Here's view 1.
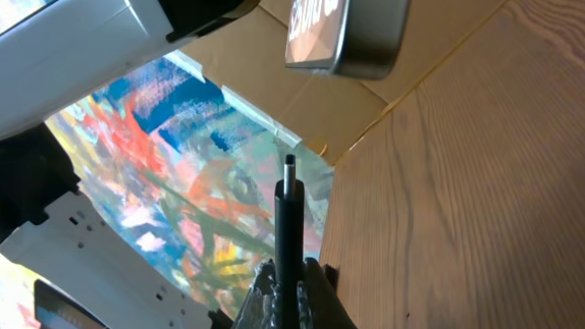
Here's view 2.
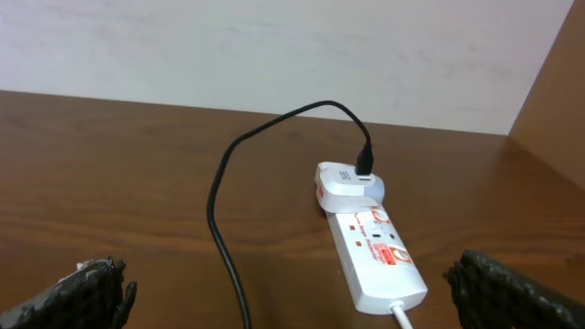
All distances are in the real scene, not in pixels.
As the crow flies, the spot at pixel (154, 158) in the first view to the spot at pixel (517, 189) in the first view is ninety-three centimetres.
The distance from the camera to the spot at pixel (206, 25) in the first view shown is nineteen centimetres.
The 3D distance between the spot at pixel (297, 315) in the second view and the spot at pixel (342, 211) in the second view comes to twelve centimetres.
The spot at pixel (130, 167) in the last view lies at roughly forty-two centimetres from the camera.
